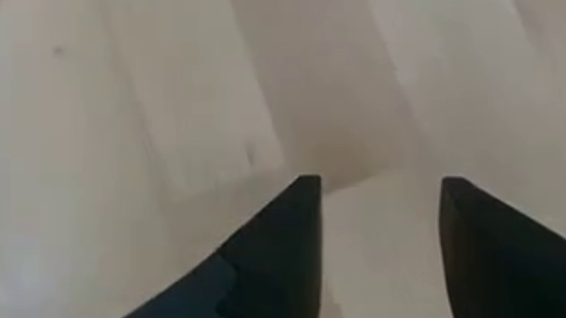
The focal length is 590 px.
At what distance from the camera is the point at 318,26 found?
8.01 inches

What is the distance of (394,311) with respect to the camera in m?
0.21

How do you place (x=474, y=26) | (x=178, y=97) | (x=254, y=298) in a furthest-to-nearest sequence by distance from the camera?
(x=178, y=97) → (x=474, y=26) → (x=254, y=298)

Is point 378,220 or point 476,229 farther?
point 378,220

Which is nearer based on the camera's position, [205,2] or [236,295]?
[236,295]

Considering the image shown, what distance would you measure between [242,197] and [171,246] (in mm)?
34

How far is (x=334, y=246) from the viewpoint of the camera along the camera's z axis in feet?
0.69

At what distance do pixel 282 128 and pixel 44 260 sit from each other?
11.0cm

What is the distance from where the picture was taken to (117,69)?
8.89 inches

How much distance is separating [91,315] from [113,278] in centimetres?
1.7

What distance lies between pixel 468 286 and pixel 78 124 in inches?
7.17

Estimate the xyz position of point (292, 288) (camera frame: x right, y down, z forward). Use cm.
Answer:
(0.1, 1.5, 7.1)

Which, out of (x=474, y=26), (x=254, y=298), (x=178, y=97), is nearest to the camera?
(x=254, y=298)

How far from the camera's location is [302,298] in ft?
0.26

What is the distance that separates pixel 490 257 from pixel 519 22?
13.2 cm

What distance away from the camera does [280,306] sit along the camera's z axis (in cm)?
6.5

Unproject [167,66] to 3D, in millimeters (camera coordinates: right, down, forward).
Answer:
(-42, -35, 220)

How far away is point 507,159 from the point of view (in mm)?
191

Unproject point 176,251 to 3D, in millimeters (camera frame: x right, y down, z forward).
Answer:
(-39, 34, 226)

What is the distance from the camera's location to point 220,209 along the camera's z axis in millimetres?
220

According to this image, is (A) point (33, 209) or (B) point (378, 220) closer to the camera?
(B) point (378, 220)

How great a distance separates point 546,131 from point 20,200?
200 millimetres

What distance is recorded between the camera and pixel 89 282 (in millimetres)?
237
